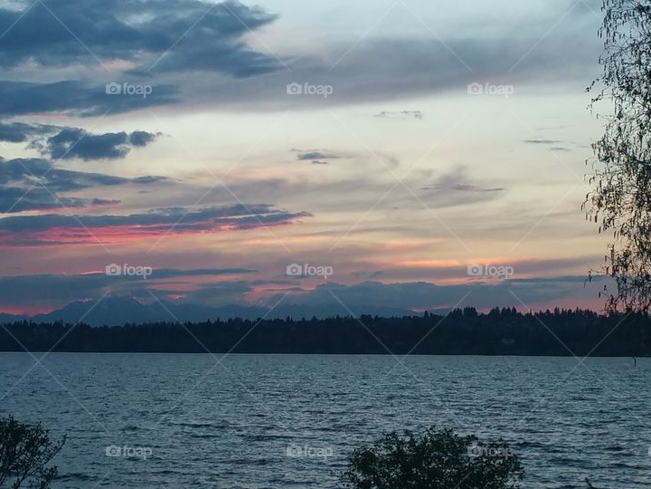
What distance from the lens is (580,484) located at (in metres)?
59.0

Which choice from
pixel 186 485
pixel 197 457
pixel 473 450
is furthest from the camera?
pixel 197 457

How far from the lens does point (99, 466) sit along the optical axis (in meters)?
64.1

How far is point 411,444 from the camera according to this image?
2009 cm

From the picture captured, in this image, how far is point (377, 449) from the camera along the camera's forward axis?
21.2 m

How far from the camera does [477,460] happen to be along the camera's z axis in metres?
20.3

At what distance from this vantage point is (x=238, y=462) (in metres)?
66.8

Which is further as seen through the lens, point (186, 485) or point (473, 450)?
point (186, 485)

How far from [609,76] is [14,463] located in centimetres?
1951

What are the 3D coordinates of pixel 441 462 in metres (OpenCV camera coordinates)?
(2.74, 5.14, 19.66)

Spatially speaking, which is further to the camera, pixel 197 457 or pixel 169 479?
pixel 197 457

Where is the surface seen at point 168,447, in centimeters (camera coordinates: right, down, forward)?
(-1465, 1895, 7665)

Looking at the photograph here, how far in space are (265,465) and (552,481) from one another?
2167 cm

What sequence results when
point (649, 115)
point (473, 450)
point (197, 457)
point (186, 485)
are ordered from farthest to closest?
point (197, 457) > point (186, 485) > point (473, 450) > point (649, 115)

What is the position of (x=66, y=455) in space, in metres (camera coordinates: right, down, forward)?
(-22.17, 18.07, 69.91)

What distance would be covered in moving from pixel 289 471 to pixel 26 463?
3905cm

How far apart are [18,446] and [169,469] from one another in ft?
132

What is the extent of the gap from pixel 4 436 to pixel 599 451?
217 ft

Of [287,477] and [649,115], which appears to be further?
[287,477]

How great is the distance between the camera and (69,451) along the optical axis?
73003 millimetres

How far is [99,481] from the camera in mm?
57434

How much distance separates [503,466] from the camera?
20.2m

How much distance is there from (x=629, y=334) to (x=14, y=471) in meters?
18.4
